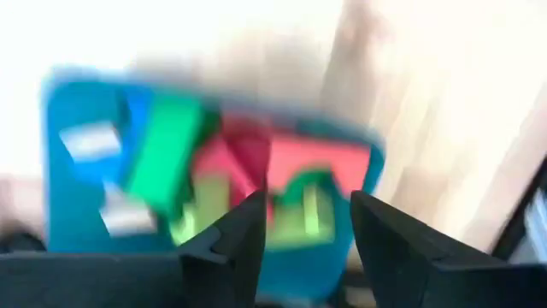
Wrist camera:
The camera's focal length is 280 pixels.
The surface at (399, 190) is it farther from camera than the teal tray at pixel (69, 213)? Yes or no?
Yes
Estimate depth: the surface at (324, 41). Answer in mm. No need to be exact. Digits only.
197
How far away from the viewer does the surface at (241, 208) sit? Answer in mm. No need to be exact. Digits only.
87
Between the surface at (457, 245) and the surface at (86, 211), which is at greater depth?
surface at (86, 211)
